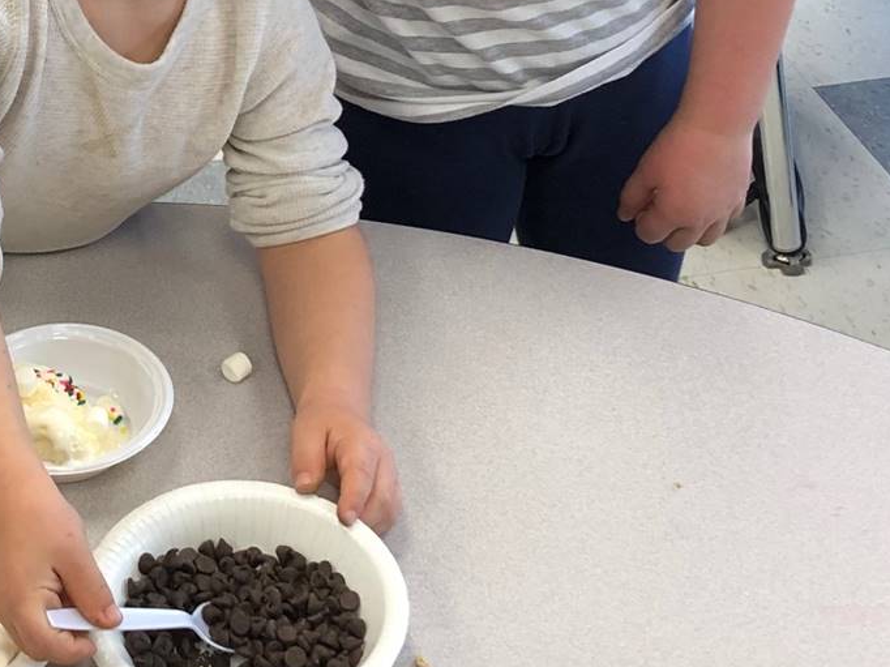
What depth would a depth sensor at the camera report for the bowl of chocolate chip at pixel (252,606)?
Looks like 1.105 meters.
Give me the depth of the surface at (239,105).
Looks like 1.312 meters.
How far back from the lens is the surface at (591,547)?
Depth: 1.140 meters.
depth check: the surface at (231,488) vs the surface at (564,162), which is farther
Looks like the surface at (564,162).
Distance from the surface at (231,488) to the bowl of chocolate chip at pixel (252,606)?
My estimate is 0.071 meters.
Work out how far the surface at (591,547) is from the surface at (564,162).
Roughly 0.460 meters.
